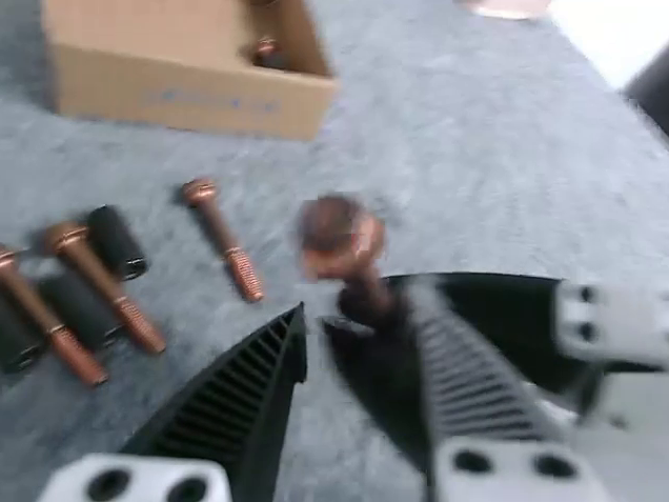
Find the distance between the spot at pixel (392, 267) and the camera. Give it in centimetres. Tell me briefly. The depth is 28.8 cm.
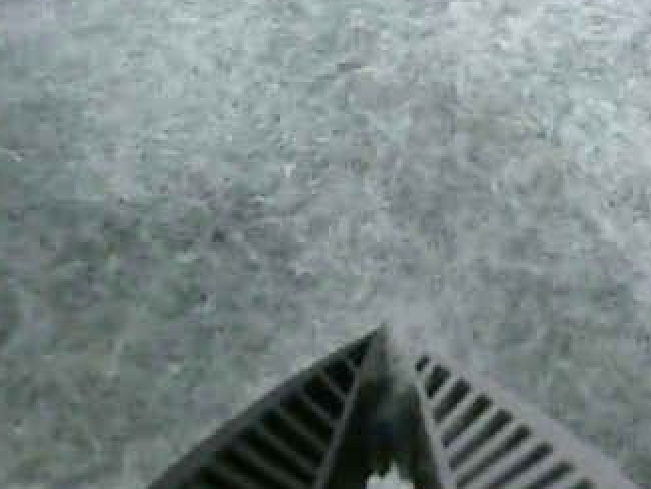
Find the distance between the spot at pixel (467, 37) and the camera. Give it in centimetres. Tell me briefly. The depth is 19.3 cm.
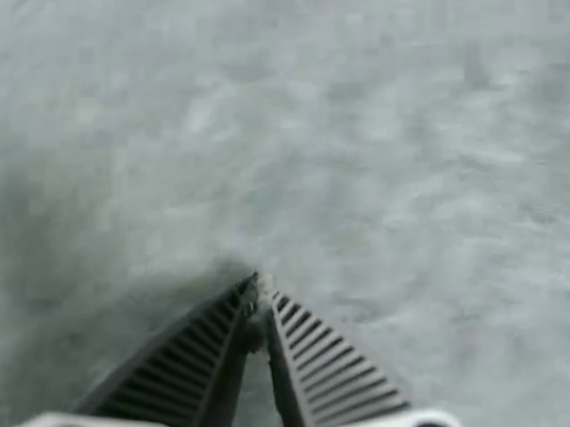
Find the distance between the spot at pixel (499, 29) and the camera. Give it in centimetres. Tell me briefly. The depth is 12.7 cm.
